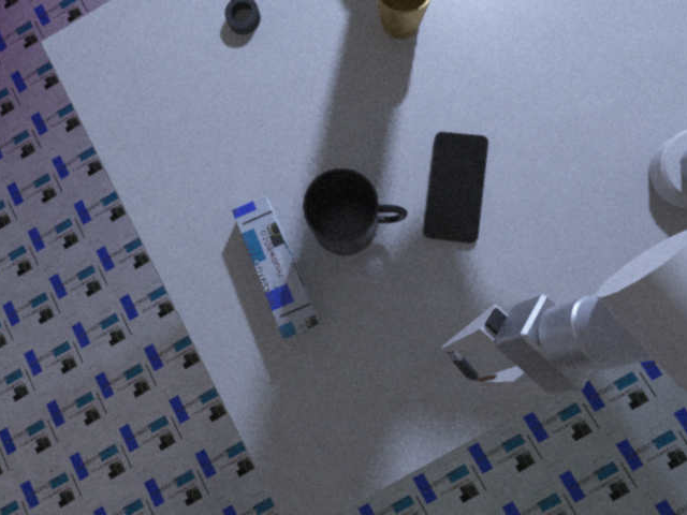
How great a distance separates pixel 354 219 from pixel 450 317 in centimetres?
18.3

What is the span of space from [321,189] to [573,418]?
108.7 cm

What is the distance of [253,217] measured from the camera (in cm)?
71.6

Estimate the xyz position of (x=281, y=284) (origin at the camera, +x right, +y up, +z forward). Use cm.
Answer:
(-8.2, -3.6, 70.2)

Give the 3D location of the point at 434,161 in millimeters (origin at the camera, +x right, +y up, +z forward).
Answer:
(123, 132, 748)

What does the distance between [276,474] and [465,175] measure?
0.47 meters

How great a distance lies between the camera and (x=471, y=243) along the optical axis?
73.3cm

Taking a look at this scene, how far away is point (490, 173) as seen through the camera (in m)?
0.75

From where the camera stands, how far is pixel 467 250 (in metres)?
0.74

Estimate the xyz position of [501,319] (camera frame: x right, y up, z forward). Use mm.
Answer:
(151, -59, 527)

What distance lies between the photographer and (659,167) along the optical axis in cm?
71.2

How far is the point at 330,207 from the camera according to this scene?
0.75 meters

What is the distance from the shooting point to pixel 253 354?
28.80 inches

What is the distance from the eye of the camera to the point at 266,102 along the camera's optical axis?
0.78 metres

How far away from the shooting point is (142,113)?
788 mm

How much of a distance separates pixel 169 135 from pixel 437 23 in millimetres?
422

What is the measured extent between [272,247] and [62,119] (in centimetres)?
126.5
